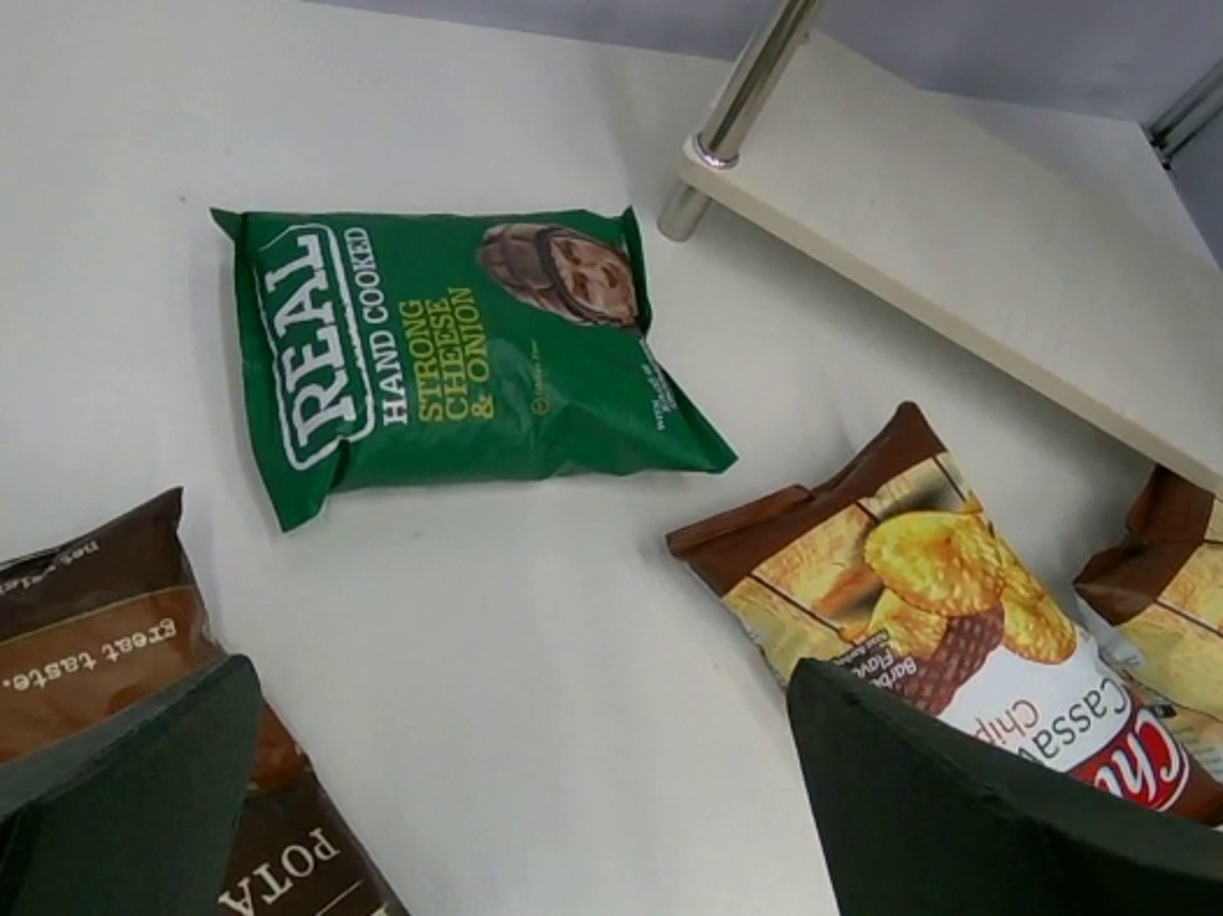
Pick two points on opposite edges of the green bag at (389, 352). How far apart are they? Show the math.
True size ≈ 22.8 cm
Endpoints: (242, 372), (650, 317)
Size in the image = sqrt((650 - 242)^2 + (372 - 317)^2) = 412 px
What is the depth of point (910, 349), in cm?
62.4
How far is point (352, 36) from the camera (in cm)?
60.9
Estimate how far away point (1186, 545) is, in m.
0.513
